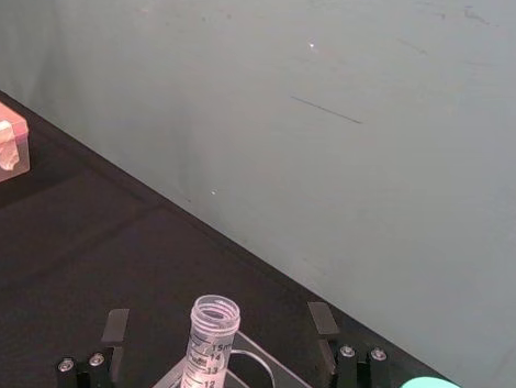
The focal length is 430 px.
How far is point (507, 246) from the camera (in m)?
0.553
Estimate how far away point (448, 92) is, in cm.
52.9
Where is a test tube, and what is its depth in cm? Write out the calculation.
Location: (209, 350)
Edge pixels: (186, 352), (229, 359)
Size in pixels = √((229 − 186)² + (359 − 352)²) = 44 px
Physical size ≈ 1.6 cm
Depth = focal length × physical size / size in pixels = 430 × 1.6 / 44 = 15.6 cm
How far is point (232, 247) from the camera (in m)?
0.369
